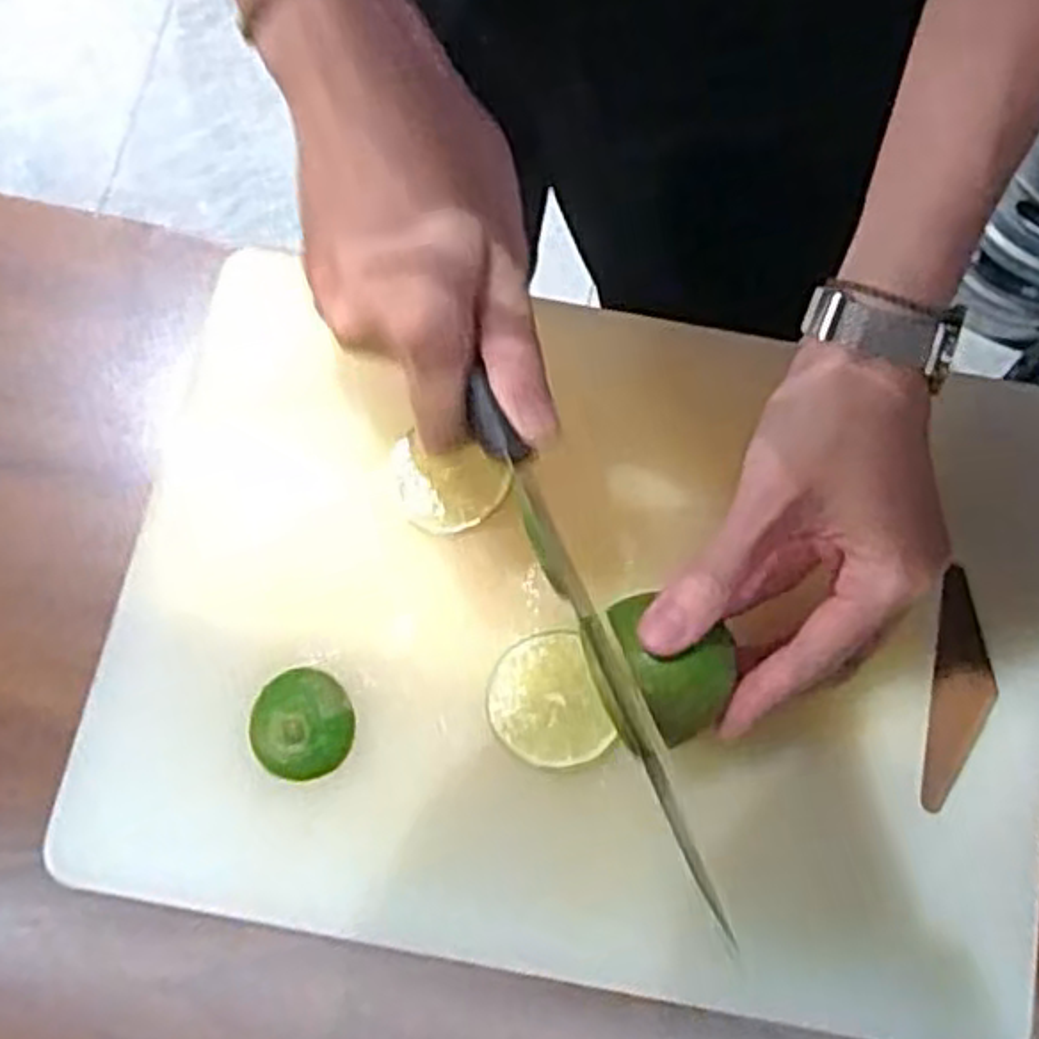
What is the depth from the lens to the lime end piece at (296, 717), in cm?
39.8
